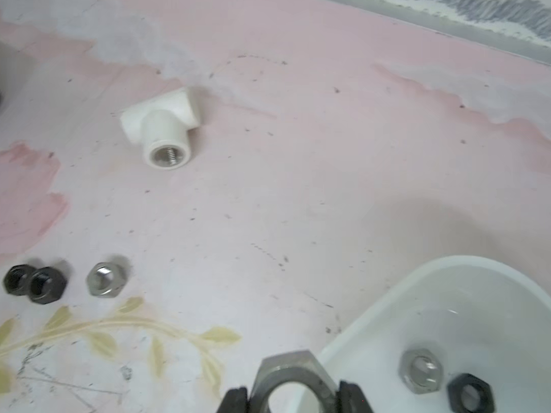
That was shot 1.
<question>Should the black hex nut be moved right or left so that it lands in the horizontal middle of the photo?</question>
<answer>Left</answer>
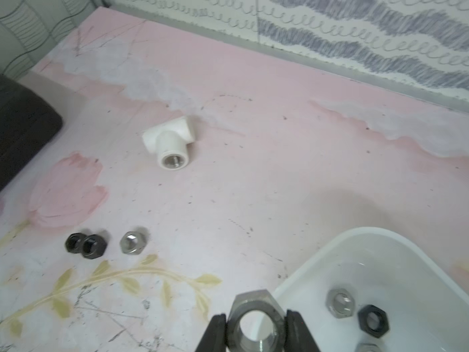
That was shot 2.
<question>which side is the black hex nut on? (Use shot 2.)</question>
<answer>Right</answer>
